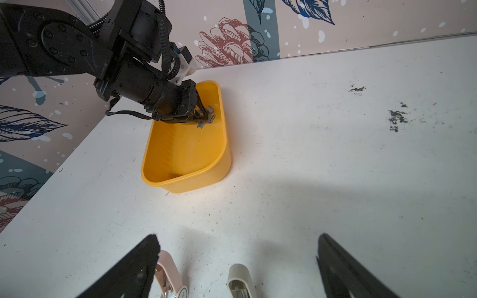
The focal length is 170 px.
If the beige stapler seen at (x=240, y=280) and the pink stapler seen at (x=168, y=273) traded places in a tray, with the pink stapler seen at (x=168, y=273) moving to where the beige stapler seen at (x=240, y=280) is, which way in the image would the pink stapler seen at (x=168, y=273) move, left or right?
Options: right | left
right
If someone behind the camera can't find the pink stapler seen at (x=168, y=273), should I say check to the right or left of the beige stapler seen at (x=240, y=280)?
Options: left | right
left
